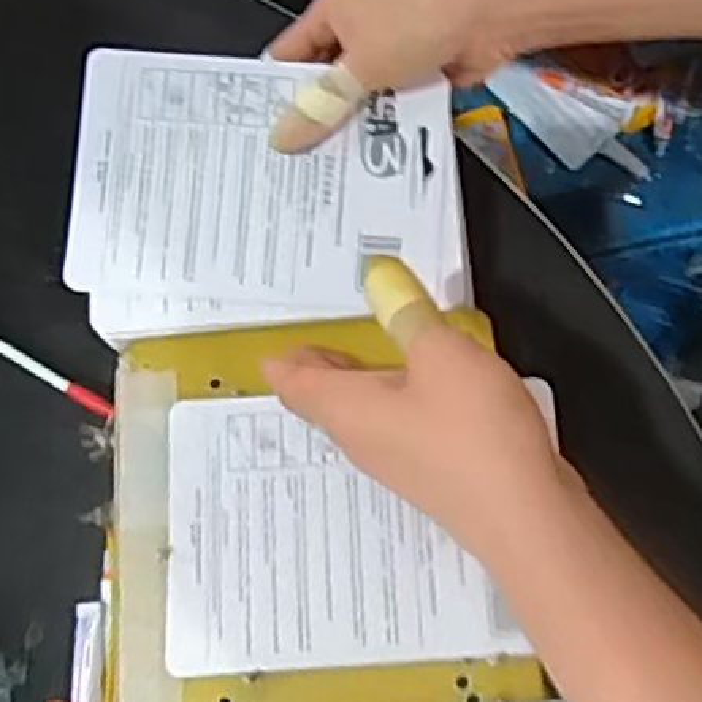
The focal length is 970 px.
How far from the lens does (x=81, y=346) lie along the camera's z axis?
1.556 feet

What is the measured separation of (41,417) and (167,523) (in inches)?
4.31

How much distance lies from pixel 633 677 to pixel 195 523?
20.1cm

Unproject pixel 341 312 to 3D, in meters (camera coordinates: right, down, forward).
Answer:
(-0.004, -0.017, 0.430)

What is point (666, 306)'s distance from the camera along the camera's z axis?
44.96 inches

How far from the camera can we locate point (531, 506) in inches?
11.33

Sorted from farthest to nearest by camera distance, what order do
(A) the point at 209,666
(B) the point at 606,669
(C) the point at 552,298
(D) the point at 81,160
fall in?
(C) the point at 552,298
(D) the point at 81,160
(A) the point at 209,666
(B) the point at 606,669

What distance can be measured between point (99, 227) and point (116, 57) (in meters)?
0.080

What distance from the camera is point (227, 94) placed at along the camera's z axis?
44.0 centimetres

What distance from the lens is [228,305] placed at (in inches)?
17.02

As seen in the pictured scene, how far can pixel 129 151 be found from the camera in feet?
1.447

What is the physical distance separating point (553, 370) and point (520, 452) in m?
0.197

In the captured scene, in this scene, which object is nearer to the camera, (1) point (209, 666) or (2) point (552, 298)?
(1) point (209, 666)

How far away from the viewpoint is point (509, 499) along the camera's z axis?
0.289 metres

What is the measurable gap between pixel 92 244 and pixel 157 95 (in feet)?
0.245

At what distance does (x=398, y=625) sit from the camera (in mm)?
397

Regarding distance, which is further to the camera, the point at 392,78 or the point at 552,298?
the point at 552,298

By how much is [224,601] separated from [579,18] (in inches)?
11.23

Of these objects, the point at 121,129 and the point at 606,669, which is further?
the point at 121,129

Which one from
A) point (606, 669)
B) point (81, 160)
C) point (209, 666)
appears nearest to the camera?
point (606, 669)

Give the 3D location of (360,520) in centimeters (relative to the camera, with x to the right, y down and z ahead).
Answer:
(0.4, 7.0, 41.0)

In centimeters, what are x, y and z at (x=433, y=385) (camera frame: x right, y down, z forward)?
(2.6, 1.0, 30.3)

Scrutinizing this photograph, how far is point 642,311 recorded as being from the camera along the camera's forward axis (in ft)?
3.793
